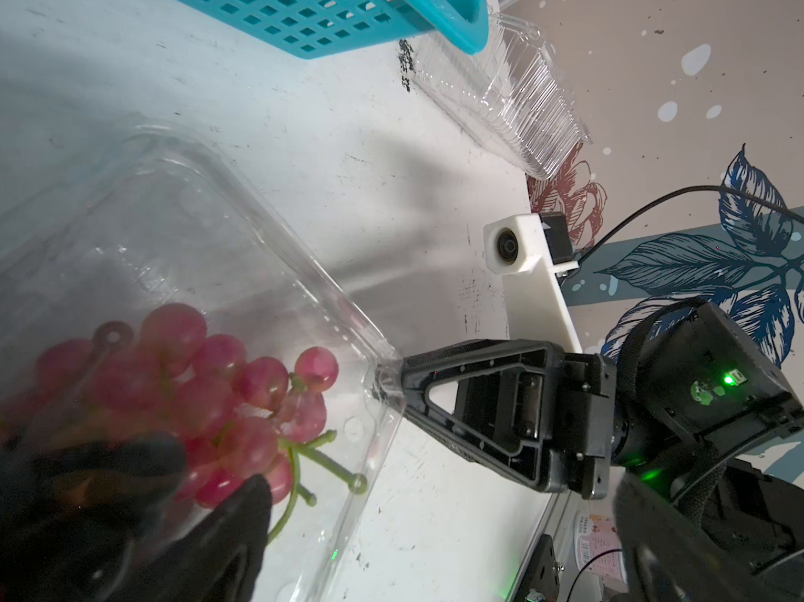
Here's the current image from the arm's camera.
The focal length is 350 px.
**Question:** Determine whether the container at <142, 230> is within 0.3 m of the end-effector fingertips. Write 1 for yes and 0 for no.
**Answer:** 1

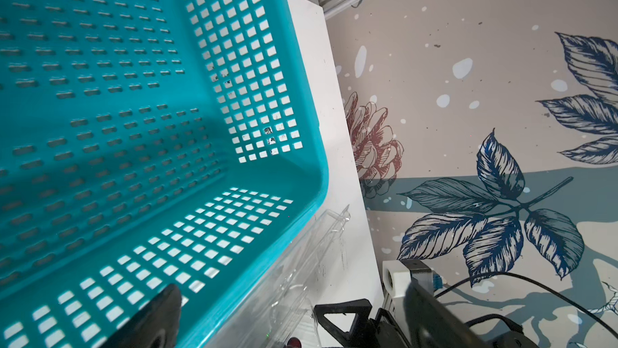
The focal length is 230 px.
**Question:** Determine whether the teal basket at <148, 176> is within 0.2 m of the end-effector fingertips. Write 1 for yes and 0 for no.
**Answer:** 1

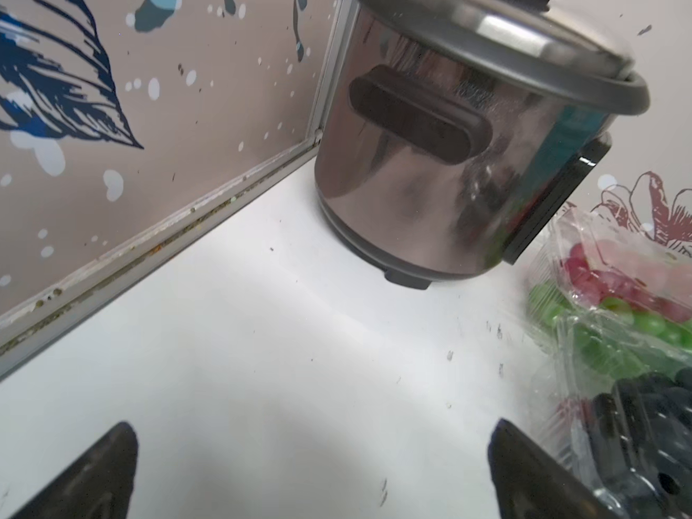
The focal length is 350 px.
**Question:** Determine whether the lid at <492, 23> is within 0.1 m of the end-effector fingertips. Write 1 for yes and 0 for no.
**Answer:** 0

